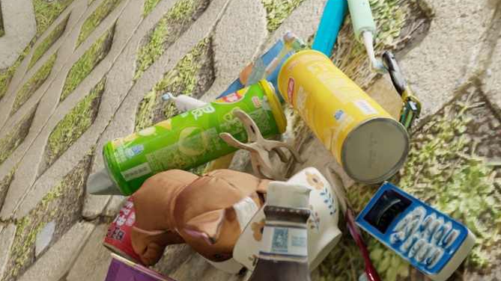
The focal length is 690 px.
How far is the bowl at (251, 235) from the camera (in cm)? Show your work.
Edges: (330, 183), (245, 267)
Actual size parallel to the image plane ≈ 11.1 cm
Size in the image = sqrt((330 - 245)^2 + (267 - 183)^2) = 120 px
Depth = focal length * actual size / size in the image = 690 * 11.1 / 120 = 63.8 cm
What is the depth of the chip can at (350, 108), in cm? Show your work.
Edges: (284, 61), (396, 172)
Actual size parallel to the image plane ≈ 16.6 cm
Size in the image = sqrt((396 - 284)^2 + (172 - 61)^2) = 158 px
Depth = focal length * actual size / size in the image = 690 * 16.6 / 158 = 72.5 cm
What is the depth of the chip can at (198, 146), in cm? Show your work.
Edges: (86, 183), (281, 105)
Actual size parallel to the image plane ≈ 25.5 cm
Size in the image = sqrt((281 - 86)^2 + (183 - 105)^2) = 210 px
Depth = focal length * actual size / size in the image = 690 * 25.5 / 210 = 83.8 cm
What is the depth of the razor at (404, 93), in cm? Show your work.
Edges: (388, 50), (410, 129)
Actual size parallel to the image plane ≈ 8.4 cm
Size in the image = sqrt((410 - 388)^2 + (129 - 50)^2) = 82 px
Depth = focal length * actual size / size in the image = 690 * 8.4 / 82 = 70.7 cm
